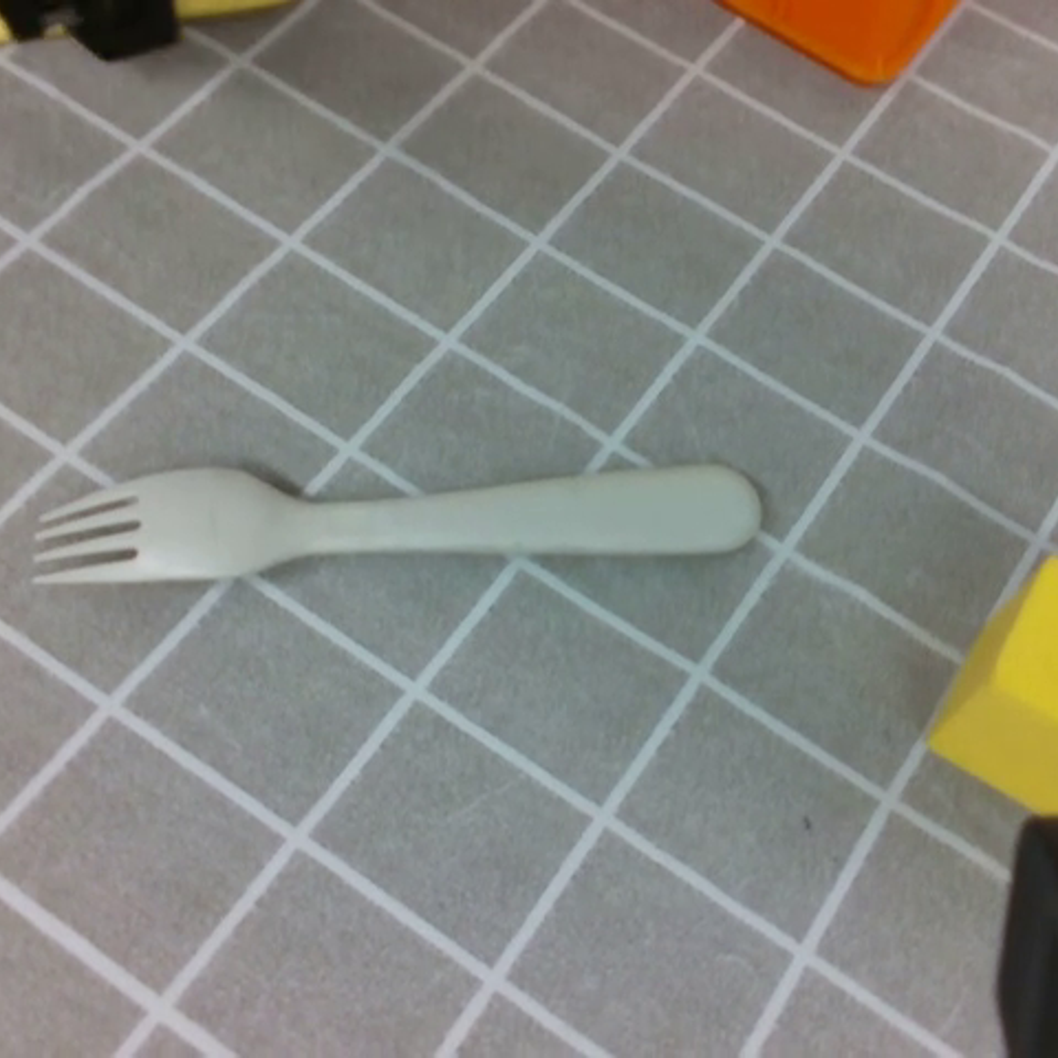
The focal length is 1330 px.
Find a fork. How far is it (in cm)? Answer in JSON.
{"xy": [181, 523], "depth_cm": 27.6}
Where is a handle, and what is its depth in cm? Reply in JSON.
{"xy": [686, 508], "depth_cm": 29.9}
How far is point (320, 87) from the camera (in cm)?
35.1
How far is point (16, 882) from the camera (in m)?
0.253
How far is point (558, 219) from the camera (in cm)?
34.0
